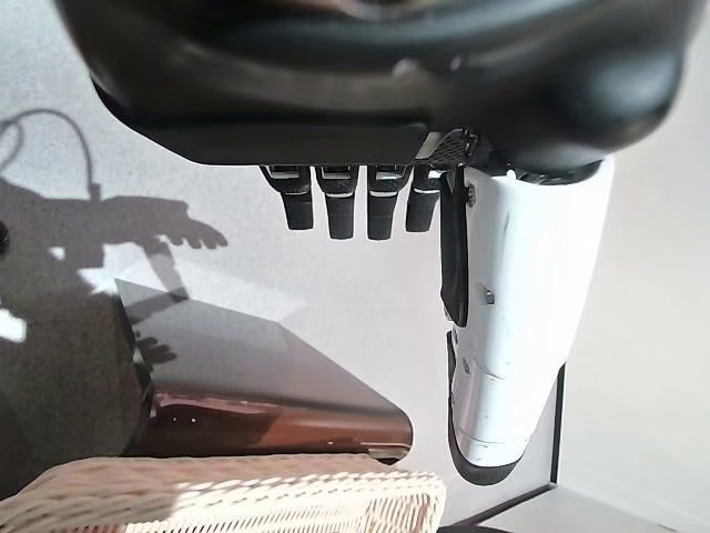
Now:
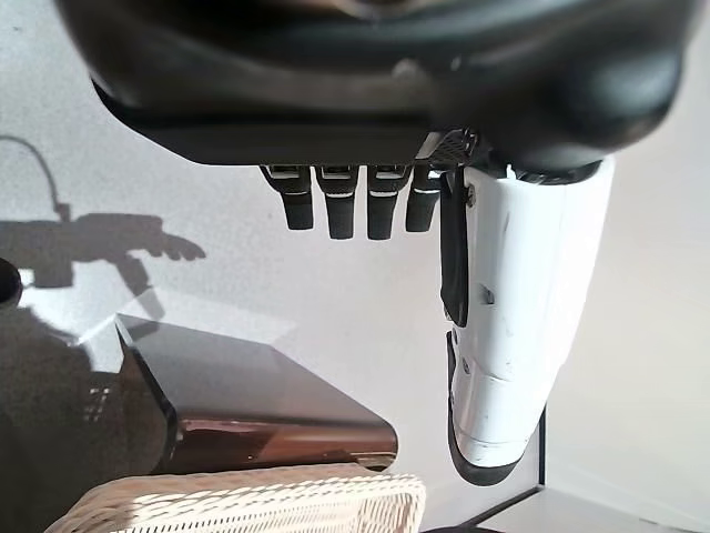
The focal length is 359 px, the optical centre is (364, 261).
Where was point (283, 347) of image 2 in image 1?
[292, 325]
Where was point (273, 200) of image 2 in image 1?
hidden
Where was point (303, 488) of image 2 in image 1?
[305, 483]
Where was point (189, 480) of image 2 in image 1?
[169, 465]
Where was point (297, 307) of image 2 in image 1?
[308, 284]
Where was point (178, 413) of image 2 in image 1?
[155, 388]
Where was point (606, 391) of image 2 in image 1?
[629, 391]
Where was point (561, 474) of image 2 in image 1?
[575, 474]
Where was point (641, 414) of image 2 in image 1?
[666, 417]
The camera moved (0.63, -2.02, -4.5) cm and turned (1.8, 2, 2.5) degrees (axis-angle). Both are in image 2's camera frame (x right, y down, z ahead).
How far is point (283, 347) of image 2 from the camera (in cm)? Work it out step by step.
Same point in image 1: (292, 325)
Lens distortion: small
With the camera's turn undone = (292, 325) rotated by (-1.8, -2, -2.5) degrees = (282, 341)
Disparity in y = 341 - 347 = -6 px, too small to triangulate
Depth by eye ≈ 63.4 cm
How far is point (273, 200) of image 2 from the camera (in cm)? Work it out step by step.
Same point in image 1: hidden, so can't triangulate
Depth by eye ≈ 63.1 cm
